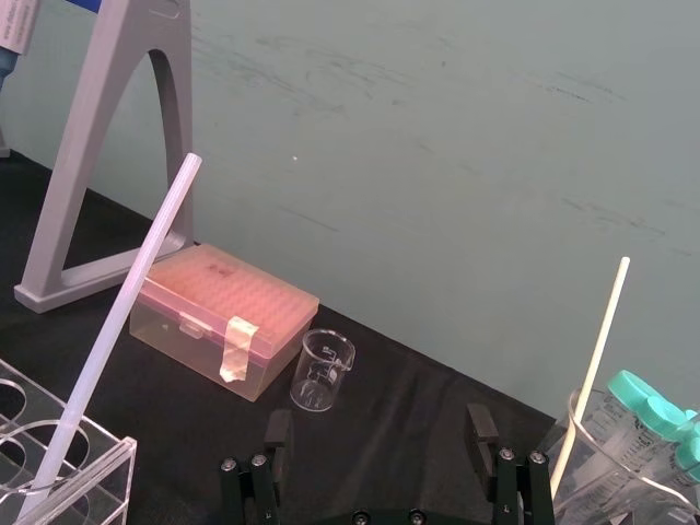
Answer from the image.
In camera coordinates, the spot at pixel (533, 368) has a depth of 69.1 cm.
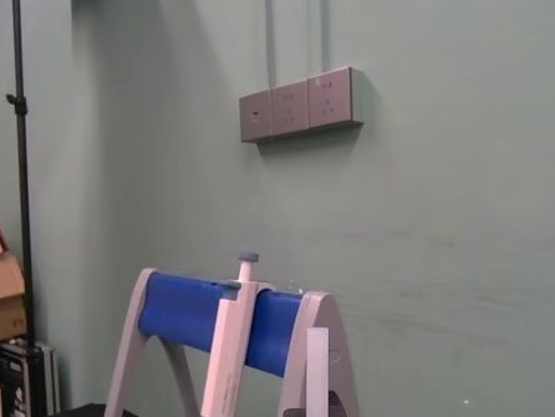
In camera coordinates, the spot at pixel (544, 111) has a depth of 62.9 cm.
